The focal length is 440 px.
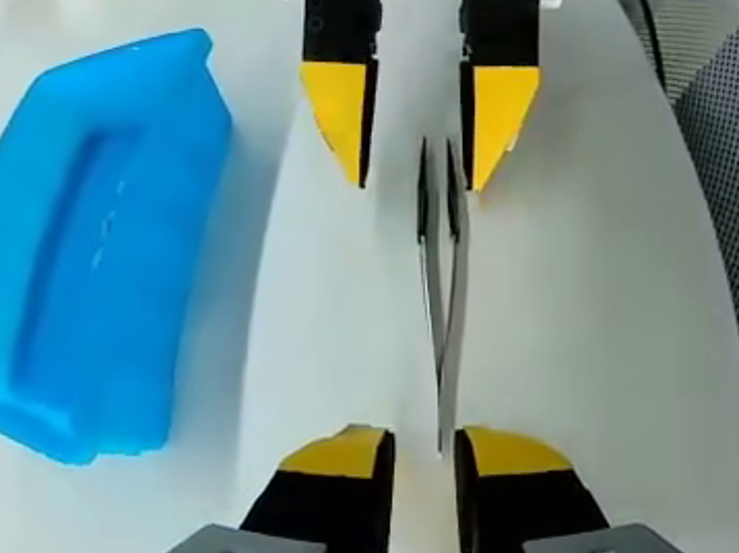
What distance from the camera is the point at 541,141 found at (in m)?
0.169

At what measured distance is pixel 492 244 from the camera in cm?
15.6

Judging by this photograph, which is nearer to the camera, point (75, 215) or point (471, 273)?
point (471, 273)

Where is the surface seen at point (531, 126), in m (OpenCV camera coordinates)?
(0.070, -0.065, 0.173)

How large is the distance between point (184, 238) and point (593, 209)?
0.161m

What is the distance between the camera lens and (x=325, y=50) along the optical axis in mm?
116

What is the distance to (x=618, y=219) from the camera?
0.151 metres

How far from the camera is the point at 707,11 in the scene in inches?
6.77

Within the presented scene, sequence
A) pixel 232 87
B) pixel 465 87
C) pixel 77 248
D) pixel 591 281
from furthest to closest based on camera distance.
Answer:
1. pixel 232 87
2. pixel 77 248
3. pixel 591 281
4. pixel 465 87

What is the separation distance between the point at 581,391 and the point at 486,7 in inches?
4.96

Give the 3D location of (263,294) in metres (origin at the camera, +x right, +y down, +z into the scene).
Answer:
(-0.040, 0.007, 0.161)

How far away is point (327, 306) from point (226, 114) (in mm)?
101

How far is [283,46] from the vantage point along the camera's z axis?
21.5cm

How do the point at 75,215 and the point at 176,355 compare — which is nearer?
the point at 176,355

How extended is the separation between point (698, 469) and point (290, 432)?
0.478 feet

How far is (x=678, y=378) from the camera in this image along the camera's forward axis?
0.126m

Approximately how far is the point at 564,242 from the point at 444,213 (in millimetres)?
47

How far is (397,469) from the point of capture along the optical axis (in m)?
0.132

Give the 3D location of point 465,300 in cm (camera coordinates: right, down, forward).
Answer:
(3.3, 0.9, 14.9)

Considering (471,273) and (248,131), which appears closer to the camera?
(471,273)

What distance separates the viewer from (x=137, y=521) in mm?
133

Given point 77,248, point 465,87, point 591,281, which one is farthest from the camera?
point 77,248

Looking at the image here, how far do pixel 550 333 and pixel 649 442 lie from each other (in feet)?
0.180
